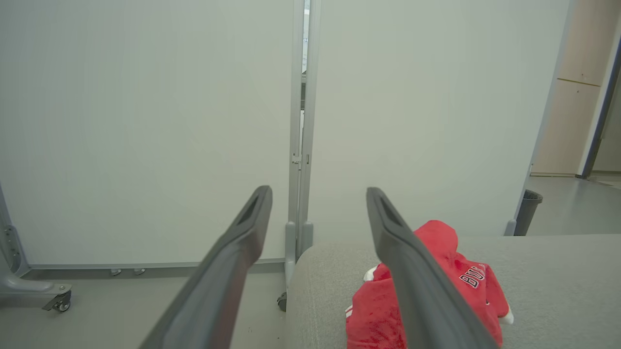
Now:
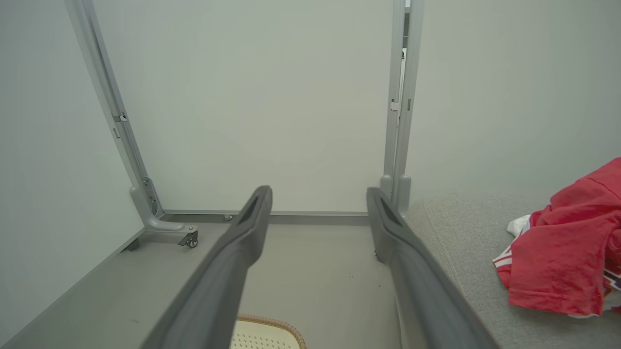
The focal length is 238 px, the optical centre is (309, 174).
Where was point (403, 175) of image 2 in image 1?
[306, 222]
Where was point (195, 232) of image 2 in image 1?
[67, 293]
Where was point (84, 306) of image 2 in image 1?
out of view
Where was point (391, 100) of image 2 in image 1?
[292, 153]
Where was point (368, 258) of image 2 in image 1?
[270, 308]
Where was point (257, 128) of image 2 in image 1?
[156, 173]
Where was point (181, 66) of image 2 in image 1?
[69, 103]
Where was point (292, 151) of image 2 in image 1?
[195, 198]
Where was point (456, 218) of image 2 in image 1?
[328, 269]
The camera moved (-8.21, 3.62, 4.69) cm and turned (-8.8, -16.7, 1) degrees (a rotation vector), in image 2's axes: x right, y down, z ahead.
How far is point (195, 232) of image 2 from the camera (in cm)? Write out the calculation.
In image 1: (67, 293)
Lens distortion: too large to triangulate
Depth ~ 90.4 cm
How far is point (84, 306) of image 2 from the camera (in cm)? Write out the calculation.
In image 1: out of view, so can't triangulate
Depth ~ 70.1 cm
